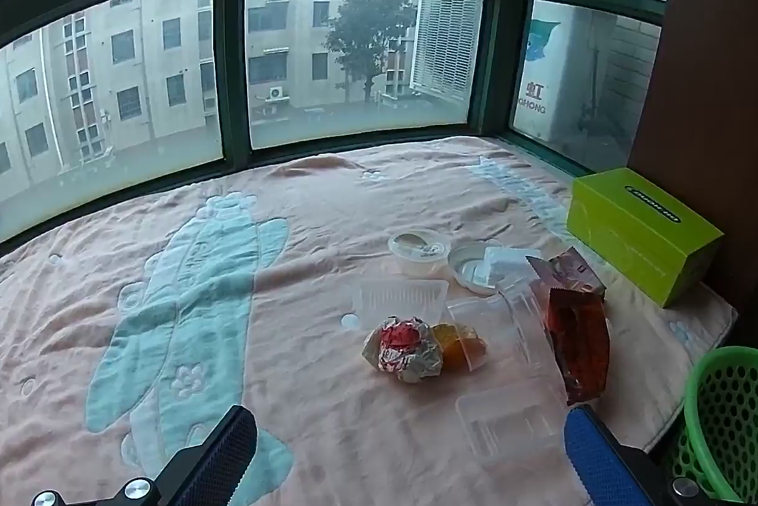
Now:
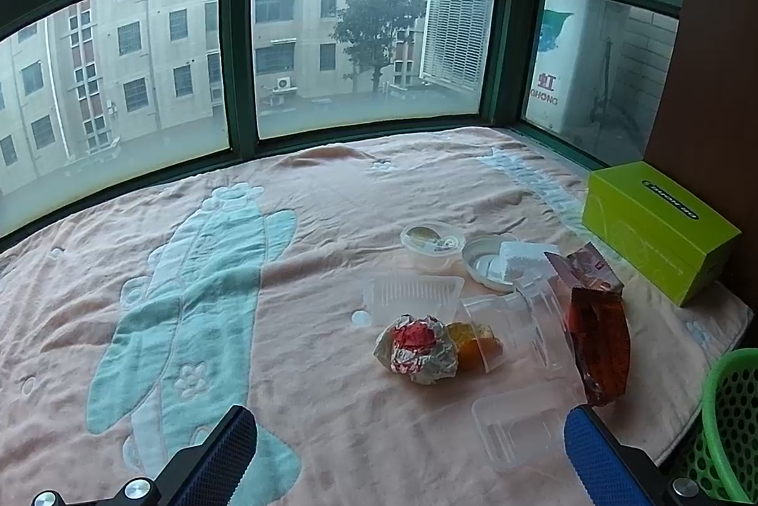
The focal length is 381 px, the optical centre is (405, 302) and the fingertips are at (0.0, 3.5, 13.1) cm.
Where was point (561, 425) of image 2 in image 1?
[551, 424]
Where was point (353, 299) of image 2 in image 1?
[343, 304]
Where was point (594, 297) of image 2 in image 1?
[574, 298]
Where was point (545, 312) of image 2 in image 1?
[525, 313]
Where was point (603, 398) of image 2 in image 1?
[583, 394]
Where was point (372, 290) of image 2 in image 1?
[361, 295]
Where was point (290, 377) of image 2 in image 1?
[282, 377]
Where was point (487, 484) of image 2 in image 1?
[472, 478]
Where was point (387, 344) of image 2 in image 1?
[375, 345]
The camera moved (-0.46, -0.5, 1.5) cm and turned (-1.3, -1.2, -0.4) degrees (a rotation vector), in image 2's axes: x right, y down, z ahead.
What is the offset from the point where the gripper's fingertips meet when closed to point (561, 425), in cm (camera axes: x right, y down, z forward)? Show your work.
In image 1: (551, 424)
Lens distortion: too large to triangulate
Depth by eye ≈ 28.0 cm
Right of the camera ≈ 12.7 cm
Down from the camera ≈ 10.1 cm
From the fingertips = (right, down, depth) - fingertips = (12.7, 10.1, 28.0) - (0.0, 3.5, 13.1) = (12.7, 6.6, 14.9) cm
If I closed now, would that point be between the fingertips? no
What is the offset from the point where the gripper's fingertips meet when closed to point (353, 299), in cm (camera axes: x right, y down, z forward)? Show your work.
In image 1: (343, 304)
Lens distortion: small
Corrected for the turn = (343, 304) rotated by (1.3, 1.2, 0.4) degrees = (351, 295)
Shift in y = 295 - 299 = -4 px, too small to triangulate
Depth by eye ≈ 38.1 cm
Right of the camera = (x - centre x) × depth / focal length = (353 - 405) × 38.1 / 381 = -5.2 cm
Down from the camera = (y - centre y) × depth / focal length = (299 - 302) × 38.1 / 381 = -0.3 cm
From the fingertips = (right, down, depth) - fingertips = (-5.2, -0.3, 38.1) - (0.0, 3.5, 13.1) = (-5.2, -3.8, 25.0) cm
If I closed now, would that point be between the fingertips? no
